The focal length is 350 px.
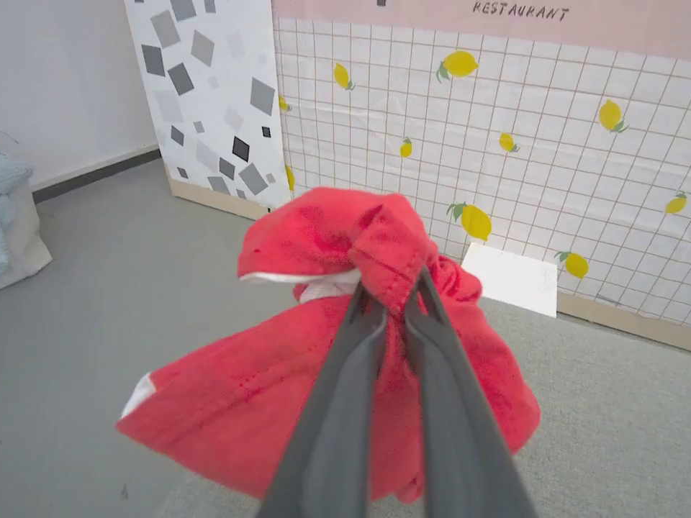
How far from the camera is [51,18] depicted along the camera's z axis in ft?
4.04

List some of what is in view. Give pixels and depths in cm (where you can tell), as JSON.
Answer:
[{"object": "speckled white panel", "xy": [209, 94], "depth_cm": 108.4}, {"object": "garment", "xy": [267, 388]}, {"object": "white bin", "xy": [25, 237], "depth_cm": 104.1}, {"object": "lemon-patterned tiled panel", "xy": [568, 143], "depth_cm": 69.7}]

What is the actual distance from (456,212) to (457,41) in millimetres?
395

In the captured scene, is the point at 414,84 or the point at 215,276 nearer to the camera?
the point at 414,84

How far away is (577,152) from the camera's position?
69.9 cm

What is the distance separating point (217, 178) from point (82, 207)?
572mm

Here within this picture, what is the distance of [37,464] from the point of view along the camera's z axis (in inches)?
26.14

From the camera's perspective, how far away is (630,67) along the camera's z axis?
584 mm

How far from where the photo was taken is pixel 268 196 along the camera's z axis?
47.37 inches

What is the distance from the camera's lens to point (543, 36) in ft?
2.05

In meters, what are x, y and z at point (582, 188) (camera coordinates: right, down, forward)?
(0.522, -0.157, 0.728)

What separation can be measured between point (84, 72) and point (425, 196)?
139.9 cm

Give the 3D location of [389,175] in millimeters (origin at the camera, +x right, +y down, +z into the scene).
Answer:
(117, -228, 946)

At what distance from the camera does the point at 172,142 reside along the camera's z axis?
128.0cm

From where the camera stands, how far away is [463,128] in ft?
2.59

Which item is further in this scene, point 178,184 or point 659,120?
point 178,184

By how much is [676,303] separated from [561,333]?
65.3 cm

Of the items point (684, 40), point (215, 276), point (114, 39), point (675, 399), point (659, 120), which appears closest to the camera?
point (675, 399)
